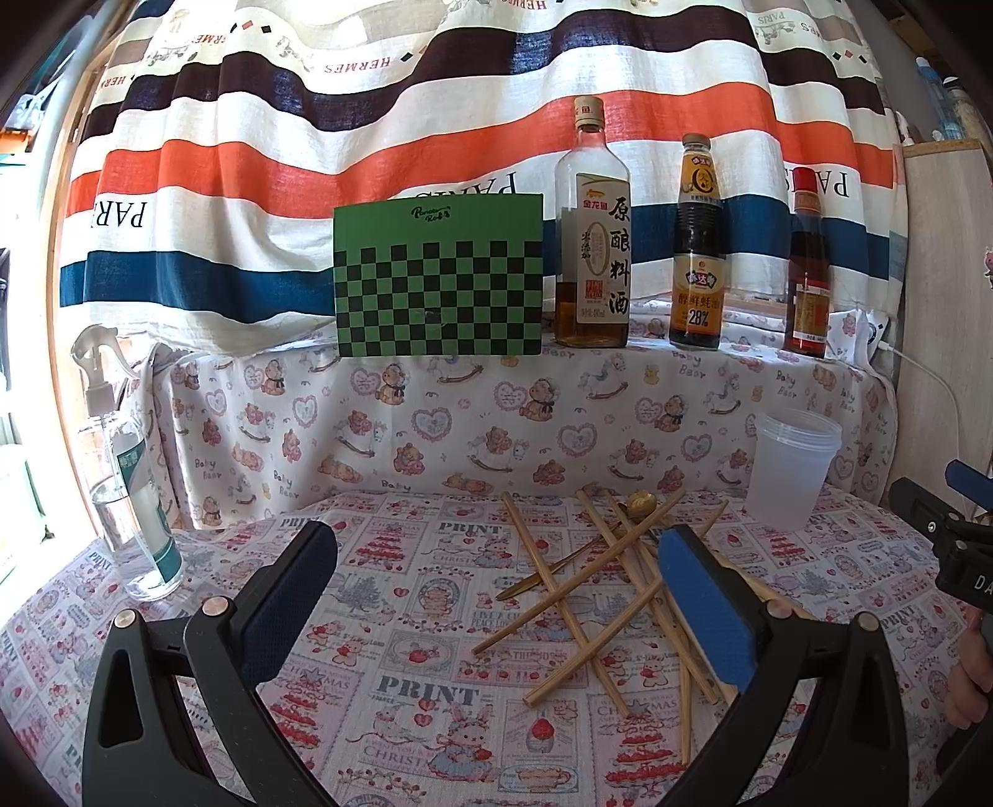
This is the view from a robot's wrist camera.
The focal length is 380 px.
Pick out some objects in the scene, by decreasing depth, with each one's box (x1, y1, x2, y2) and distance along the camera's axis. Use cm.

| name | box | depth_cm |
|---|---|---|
| clear glass cooking wine bottle | [554, 96, 632, 348] | 29.2 |
| green checkered box | [333, 194, 543, 357] | 28.7 |
| translucent plastic cup | [745, 410, 842, 531] | 25.6 |
| wooden chopstick | [501, 492, 630, 718] | 25.4 |
| wooden chopstick | [576, 490, 712, 693] | 19.6 |
| wooden chopstick | [680, 662, 693, 766] | 15.4 |
| wooden chopstick | [523, 579, 662, 708] | 15.3 |

